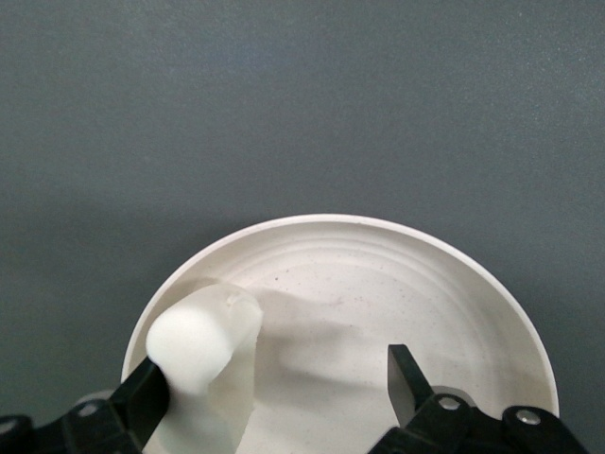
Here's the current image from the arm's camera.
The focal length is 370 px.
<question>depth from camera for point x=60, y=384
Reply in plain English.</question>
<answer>Maybe 20.9 centimeters.</answer>
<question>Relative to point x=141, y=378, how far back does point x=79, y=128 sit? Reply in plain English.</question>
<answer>Roughly 5.4 centimeters.</answer>
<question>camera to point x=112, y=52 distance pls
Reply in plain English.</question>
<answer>Looks like 17.1 centimeters.</answer>
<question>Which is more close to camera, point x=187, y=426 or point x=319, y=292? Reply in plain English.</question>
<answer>The nearer one is point x=187, y=426.</answer>
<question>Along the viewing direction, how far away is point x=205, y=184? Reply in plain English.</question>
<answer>Point x=205, y=184 sits about 17.9 centimeters away.</answer>
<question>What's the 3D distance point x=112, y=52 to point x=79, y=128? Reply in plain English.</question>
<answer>Best guess: 4.0 centimeters.</answer>
